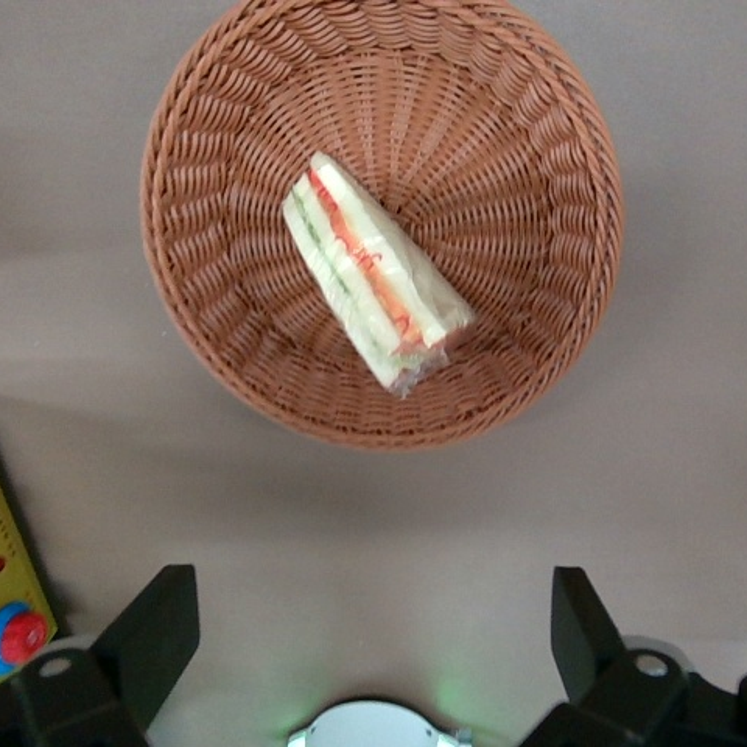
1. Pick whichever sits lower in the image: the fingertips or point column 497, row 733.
point column 497, row 733
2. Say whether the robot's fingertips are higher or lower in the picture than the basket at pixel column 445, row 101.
lower
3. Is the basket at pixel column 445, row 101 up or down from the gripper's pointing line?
up
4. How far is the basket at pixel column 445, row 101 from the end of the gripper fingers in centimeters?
approx. 30.1 cm
